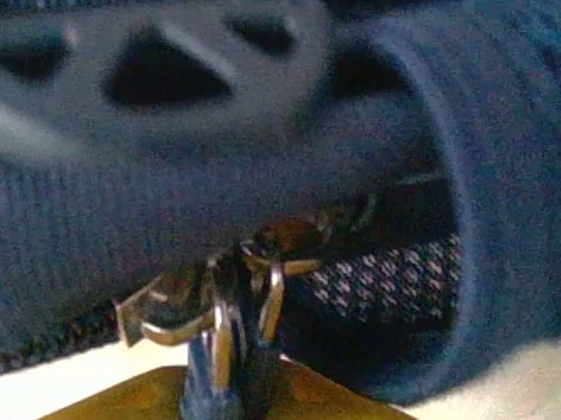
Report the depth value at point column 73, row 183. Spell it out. Six centimetres
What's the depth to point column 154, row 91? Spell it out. Six centimetres
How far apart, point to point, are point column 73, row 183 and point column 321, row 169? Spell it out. Two centimetres
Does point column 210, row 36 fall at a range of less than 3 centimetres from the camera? Nope
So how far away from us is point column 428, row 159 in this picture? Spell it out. Seven centimetres
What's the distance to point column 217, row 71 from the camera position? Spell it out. Six centimetres
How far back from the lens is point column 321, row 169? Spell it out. Six centimetres
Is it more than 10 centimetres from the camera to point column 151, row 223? Nope
